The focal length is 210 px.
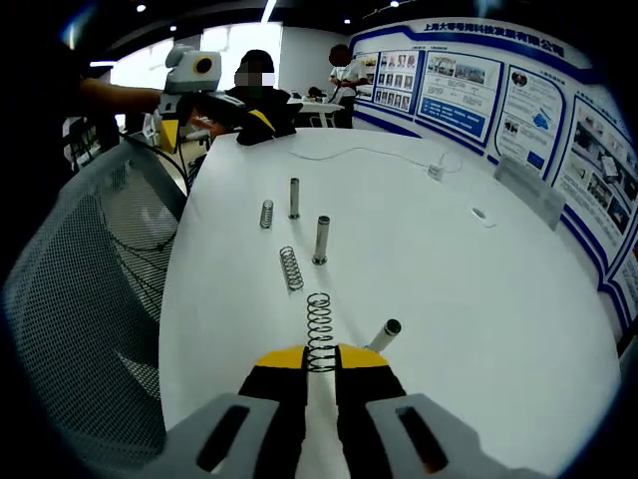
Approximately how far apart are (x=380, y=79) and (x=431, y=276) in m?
3.94

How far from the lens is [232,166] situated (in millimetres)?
435

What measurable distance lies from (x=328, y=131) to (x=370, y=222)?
2.065 feet

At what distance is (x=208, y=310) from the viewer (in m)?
0.18

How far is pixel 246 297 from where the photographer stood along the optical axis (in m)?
0.20

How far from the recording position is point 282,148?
0.55 metres

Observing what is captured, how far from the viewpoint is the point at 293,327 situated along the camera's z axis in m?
0.18

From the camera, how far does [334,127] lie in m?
2.26

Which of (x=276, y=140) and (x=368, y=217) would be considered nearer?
(x=368, y=217)

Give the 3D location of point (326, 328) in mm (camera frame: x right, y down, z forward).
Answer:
(3, 74, 181)

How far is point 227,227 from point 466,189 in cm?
62.0

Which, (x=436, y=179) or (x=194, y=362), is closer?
(x=194, y=362)

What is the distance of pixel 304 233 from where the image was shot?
27.6cm

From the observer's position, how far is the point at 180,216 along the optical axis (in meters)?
0.32

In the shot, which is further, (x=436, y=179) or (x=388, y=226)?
(x=436, y=179)

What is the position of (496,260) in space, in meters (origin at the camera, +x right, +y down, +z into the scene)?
(0.306, 0.025, 0.275)

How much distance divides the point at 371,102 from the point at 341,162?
374.5 centimetres
